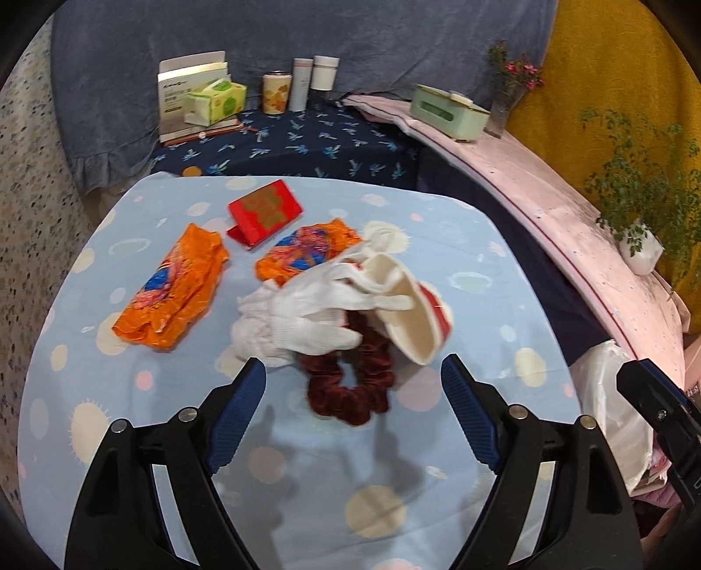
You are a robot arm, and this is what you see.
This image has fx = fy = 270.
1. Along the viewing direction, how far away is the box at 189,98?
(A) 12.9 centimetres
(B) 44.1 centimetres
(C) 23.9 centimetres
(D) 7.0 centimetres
(B)
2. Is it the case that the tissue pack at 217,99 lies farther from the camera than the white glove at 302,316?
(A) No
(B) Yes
(B)
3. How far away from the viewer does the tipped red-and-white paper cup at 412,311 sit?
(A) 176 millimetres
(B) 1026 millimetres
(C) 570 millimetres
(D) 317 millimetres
(A)
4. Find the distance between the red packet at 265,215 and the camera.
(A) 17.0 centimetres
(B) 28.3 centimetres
(B)
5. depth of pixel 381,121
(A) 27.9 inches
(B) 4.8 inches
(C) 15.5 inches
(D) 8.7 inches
(A)
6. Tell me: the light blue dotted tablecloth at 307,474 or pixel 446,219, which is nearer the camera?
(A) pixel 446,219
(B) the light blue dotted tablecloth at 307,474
(B)
